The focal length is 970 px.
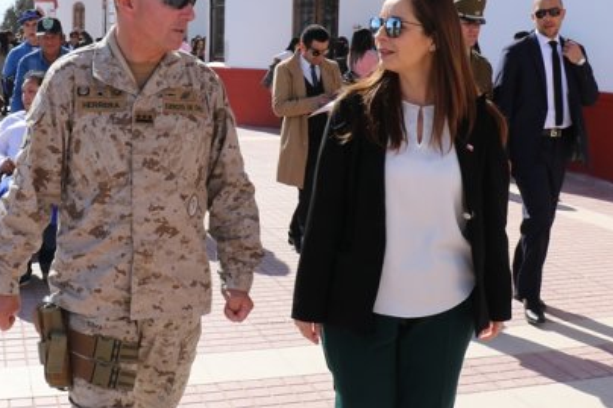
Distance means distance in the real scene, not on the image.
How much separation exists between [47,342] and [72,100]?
0.68m

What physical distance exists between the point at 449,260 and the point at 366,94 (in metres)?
0.54

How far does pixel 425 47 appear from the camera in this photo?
282 centimetres

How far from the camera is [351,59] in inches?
249

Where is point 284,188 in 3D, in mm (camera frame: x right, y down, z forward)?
(-248, -170, 10771)

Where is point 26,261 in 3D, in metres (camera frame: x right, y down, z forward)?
(-0.79, 0.16, 2.69)

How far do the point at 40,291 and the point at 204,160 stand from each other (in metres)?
3.90

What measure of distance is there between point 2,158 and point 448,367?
4.11m

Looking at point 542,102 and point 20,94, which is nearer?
point 542,102

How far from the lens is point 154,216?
107 inches

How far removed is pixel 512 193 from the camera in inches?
423

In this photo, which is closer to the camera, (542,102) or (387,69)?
(387,69)

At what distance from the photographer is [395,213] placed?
9.26 feet

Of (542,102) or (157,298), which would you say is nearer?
(157,298)

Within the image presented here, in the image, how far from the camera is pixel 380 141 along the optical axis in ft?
9.22

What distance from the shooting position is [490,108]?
2966 mm

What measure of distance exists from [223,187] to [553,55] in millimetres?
3488

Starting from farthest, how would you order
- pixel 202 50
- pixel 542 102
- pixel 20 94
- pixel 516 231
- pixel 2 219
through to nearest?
1. pixel 202 50
2. pixel 516 231
3. pixel 20 94
4. pixel 542 102
5. pixel 2 219

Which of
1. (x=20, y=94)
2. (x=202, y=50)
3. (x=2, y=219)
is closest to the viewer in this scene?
(x=2, y=219)

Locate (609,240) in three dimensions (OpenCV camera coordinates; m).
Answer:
(2.54, 0.30, 8.36)

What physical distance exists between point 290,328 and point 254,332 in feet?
0.78

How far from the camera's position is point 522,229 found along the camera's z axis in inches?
236

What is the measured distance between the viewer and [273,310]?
615 centimetres
